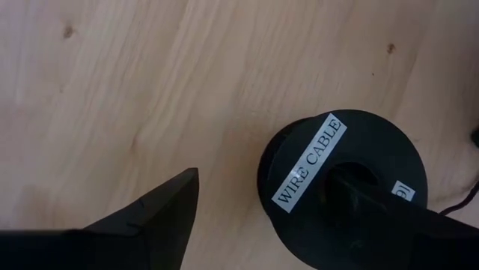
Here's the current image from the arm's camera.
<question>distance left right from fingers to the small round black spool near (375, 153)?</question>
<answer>Probably 45 millimetres to the right.</answer>
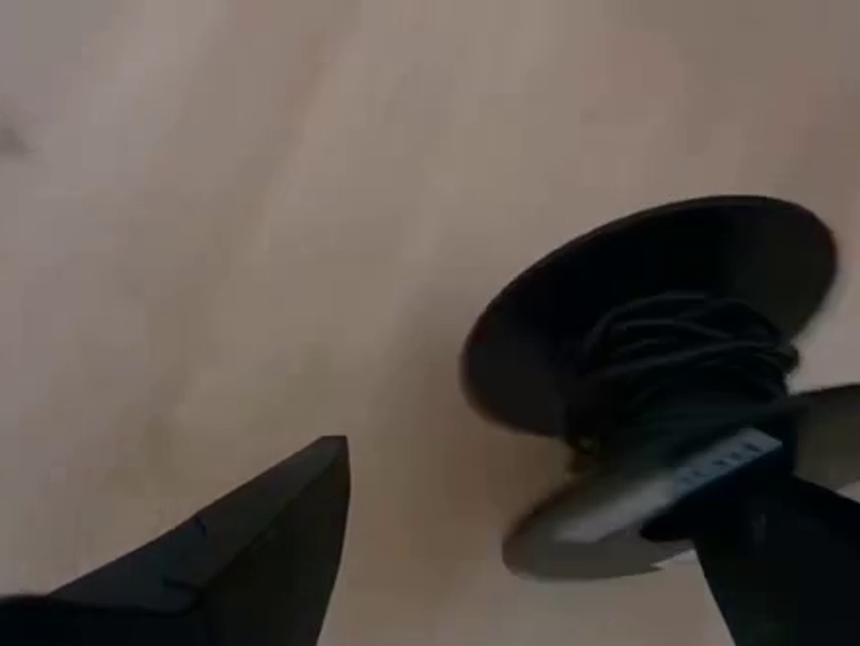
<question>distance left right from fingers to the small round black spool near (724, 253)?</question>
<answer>Probably 27 millimetres to the right.</answer>
